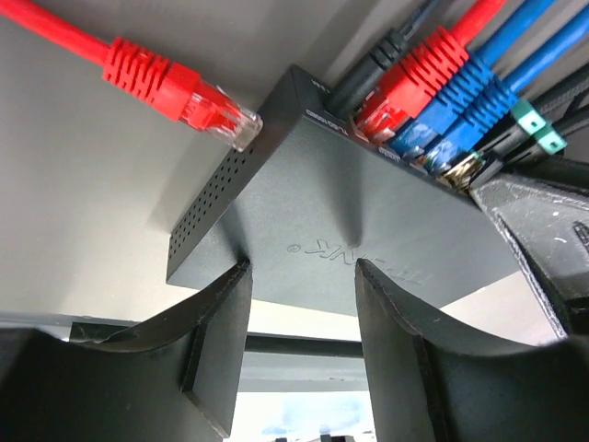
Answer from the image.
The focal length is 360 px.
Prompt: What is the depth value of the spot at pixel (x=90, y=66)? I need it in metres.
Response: About 0.103m.

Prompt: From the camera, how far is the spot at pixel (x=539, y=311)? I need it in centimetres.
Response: Roughly 34.2cm from the viewpoint.

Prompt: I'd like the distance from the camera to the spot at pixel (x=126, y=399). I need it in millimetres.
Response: I'd estimate 54mm.

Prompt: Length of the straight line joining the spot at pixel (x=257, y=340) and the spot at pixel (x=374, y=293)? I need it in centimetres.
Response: It's about 23.5cm.

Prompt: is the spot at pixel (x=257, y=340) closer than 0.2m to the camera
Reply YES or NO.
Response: NO

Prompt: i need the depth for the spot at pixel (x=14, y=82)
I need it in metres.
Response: Looks like 0.103m.

